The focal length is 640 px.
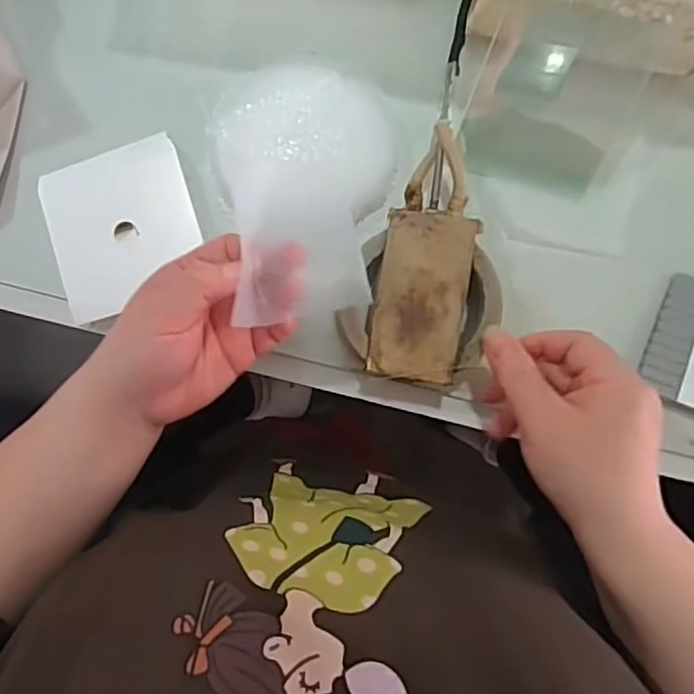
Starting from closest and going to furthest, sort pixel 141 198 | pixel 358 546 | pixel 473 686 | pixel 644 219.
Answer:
1. pixel 473 686
2. pixel 358 546
3. pixel 141 198
4. pixel 644 219

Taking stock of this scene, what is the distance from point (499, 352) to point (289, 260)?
131 millimetres

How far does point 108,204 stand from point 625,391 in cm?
31.9

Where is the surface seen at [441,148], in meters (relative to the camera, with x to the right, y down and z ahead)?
(0.054, -0.124, 0.409)

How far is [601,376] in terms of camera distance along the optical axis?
0.36m

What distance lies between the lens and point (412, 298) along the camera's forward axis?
39.3 cm

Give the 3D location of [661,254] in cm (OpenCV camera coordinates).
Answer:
(19.6, -6.2, 46.1)

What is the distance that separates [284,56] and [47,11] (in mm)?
175

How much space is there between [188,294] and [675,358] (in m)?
0.30

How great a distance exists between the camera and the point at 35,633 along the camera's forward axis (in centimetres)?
26.1

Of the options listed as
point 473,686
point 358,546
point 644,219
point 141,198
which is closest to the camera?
point 473,686

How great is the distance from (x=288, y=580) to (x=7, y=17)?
42.0 centimetres

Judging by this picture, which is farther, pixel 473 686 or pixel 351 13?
pixel 351 13

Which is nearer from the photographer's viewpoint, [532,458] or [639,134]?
[532,458]

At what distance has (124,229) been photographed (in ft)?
1.33

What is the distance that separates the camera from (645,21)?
1.294ft

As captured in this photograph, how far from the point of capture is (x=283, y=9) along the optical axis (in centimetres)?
43.3

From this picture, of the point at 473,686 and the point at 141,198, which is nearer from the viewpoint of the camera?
the point at 473,686

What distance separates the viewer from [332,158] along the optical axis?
1.364ft

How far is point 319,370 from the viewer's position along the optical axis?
425 millimetres

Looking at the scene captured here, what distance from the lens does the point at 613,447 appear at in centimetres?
35.3

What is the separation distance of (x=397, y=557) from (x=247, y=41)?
1.134 ft

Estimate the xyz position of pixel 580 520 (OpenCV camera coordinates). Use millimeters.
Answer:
(112, 86, 358)
